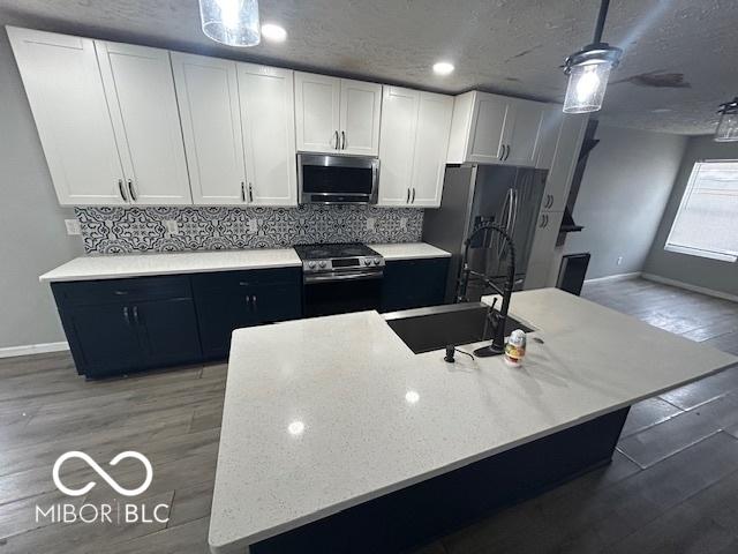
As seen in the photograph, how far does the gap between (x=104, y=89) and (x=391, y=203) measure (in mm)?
2331

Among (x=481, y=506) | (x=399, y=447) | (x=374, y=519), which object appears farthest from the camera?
(x=481, y=506)

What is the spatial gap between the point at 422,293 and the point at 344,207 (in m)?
1.23

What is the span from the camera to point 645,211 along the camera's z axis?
5219 millimetres

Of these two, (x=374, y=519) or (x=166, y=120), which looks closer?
(x=374, y=519)

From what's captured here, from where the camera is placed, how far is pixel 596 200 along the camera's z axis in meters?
4.73

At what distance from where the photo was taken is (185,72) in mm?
2172

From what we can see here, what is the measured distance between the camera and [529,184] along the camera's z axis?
2.98 m

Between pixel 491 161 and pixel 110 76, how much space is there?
3150 millimetres

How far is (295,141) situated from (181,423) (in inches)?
90.2

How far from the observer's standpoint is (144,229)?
260 centimetres

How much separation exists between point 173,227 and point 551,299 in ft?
10.1

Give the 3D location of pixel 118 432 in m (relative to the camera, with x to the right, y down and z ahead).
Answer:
(-1.60, 0.99, 1.92)

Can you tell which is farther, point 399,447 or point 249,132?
point 249,132

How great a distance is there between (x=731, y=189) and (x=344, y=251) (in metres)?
6.11

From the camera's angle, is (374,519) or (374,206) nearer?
(374,519)

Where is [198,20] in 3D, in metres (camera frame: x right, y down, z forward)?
(-1.01, -1.52, 1.79)

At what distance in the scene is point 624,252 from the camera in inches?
212

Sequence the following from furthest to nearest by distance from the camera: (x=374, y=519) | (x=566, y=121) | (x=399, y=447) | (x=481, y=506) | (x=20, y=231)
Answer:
(x=566, y=121) > (x=20, y=231) > (x=481, y=506) > (x=374, y=519) > (x=399, y=447)

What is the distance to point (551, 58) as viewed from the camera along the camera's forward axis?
6.63ft

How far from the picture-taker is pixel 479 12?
150 cm

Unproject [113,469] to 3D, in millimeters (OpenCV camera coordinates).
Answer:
(-1438, 1081, 1701)

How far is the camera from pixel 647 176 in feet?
16.2
